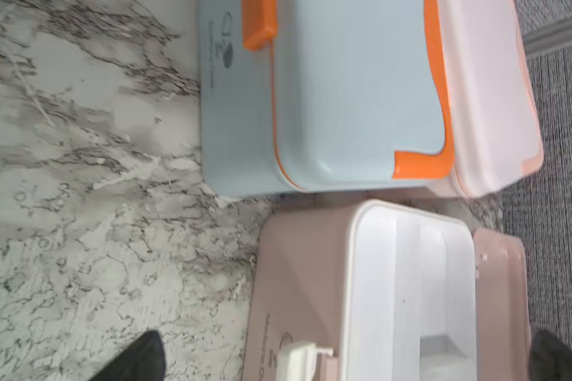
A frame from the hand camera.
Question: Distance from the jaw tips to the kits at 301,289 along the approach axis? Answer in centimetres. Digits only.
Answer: 12.7

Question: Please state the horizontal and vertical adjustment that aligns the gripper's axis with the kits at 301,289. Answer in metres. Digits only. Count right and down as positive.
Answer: [-0.026, 0.119]

